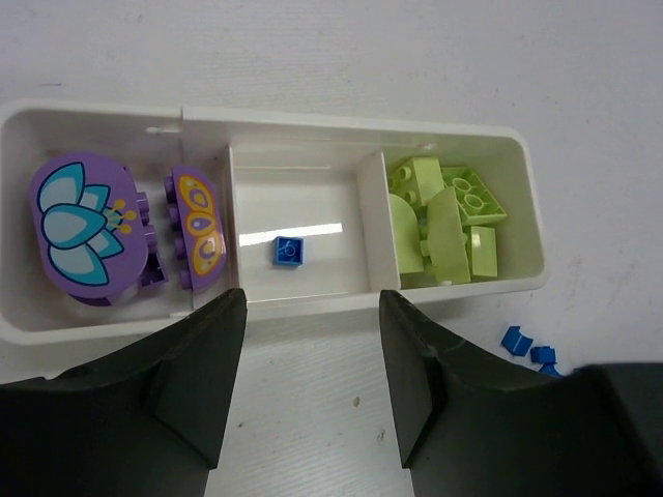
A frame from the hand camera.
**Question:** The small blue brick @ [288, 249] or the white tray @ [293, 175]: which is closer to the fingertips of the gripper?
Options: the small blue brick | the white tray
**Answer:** the small blue brick

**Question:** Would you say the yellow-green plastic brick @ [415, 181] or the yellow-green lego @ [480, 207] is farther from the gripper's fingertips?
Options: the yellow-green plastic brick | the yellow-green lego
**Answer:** the yellow-green lego

